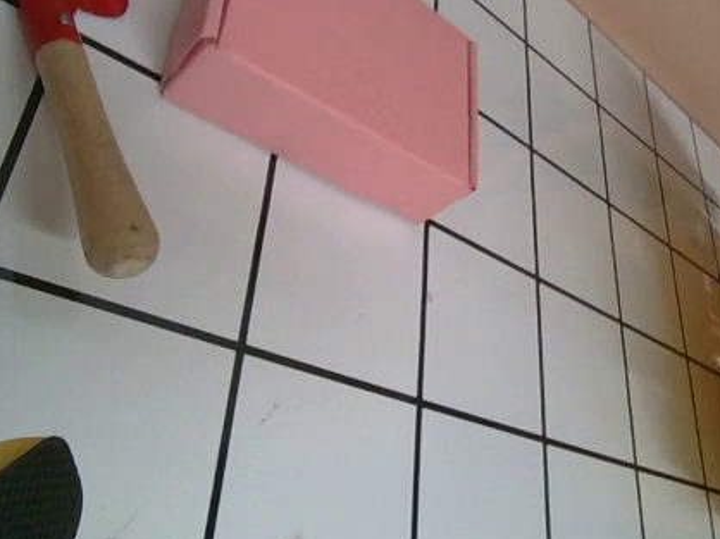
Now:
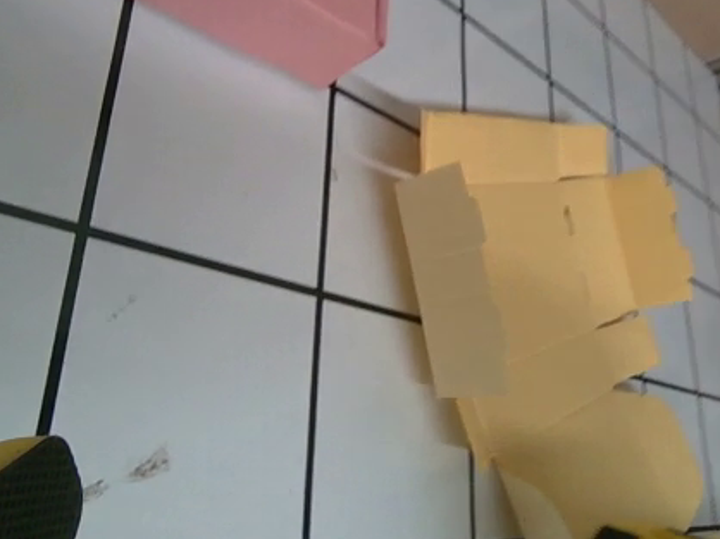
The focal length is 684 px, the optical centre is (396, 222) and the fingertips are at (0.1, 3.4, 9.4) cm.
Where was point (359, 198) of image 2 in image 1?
[450, 316]
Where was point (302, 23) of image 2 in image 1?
[410, 174]
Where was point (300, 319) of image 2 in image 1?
[403, 424]
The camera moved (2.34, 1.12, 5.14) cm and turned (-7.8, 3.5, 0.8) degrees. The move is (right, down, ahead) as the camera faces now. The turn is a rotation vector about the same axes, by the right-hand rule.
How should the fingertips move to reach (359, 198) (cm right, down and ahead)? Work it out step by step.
Match in image 1: (450, 316)
Lens distortion: small
Corrected for the turn = (450, 316) rotated by (7.8, -3.5, -0.8) degrees = (408, 222)
Disparity in x = 408 − 359 = 49 px
Pixels from centre = 408 − 396 = 12 px
Depth = (focal length × move right − pixels from centre × move ahead) ÷ disparity = (684 × 2.34 − 12 × 5.14) ÷ 49 = (1600.56 − 61.68) ÷ 49 = 1538.88 ÷ 49 = 31.4 cm
Right of the camera = (x − centre x) × depth ÷ focal length = (359 − 396) × 31.4 ÷ 684 = -1.7 cm
Down from the camera = (y − centre y) × depth ÷ focal length = (198 − 222) × 31.4 ÷ 684 = -1.1 cm
Offset = (right, down, depth) − fingertips = (-1.7, -1.1, 31.4) − (0.1, 3.4, 9.4) = (-1.8, -4.5, 22.0) cm
Would the fingertips close on that exact spot? no
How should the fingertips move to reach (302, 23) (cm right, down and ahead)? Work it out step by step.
Match in image 1: (410, 174)
Lens distortion: small
Corrected for the turn = (410, 174) rotated by (7.8, -3.5, -0.8) degrees = (367, 79)
Disparity in x = 367 − 302 = 65 px
Pixels from centre = 367 − 396 = -29 px
Depth = (focal length × move right − pixels from centre × move ahead) ÷ disparity = (684 × 2.34 − (-29) × 5.14) ÷ 65 = (1600.56 − (-149.06)) ÷ 65 = 1749.62 ÷ 65 = 26.9 cm
Right of the camera = (x − centre x) × depth ÷ focal length = (302 − 396) × 26.9 ÷ 684 = -3.7 cm
Down from the camera = (y − centre y) × depth ÷ focal length = (23 − 222) × 26.9 ÷ 684 = -7.8 cm
Offset = (right, down, depth) − fingertips = (-3.7, -7.8, 26.9) − (0.1, 3.4, 9.4) = (-3.8, -11.2, 17.5) cm
Would the fingertips close on that exact spot? no
